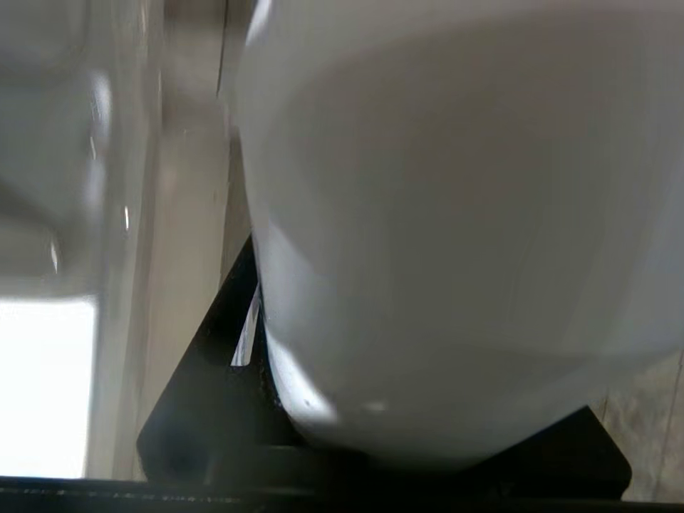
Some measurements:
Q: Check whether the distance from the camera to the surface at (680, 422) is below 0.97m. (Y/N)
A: Y.
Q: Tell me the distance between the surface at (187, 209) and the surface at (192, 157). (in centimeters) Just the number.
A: 6.1
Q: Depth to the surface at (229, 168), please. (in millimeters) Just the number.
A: 593
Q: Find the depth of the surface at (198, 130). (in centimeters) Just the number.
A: 53.1
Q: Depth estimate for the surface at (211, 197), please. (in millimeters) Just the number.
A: 564
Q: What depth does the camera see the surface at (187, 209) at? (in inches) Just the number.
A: 20.6
